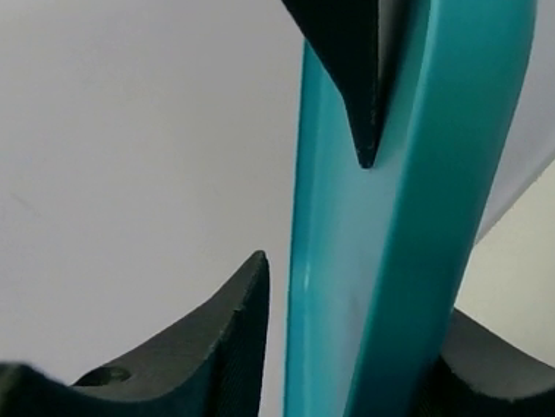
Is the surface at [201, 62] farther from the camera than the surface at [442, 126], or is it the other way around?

the surface at [201, 62]

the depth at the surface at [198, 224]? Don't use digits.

fifty-seven centimetres

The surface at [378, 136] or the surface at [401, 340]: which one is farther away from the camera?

the surface at [378, 136]

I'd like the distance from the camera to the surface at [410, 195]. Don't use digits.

seven centimetres

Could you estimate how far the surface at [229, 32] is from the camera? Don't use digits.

fifty centimetres

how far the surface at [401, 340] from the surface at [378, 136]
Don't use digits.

seven centimetres

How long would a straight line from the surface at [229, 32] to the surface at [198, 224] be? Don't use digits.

eighteen centimetres

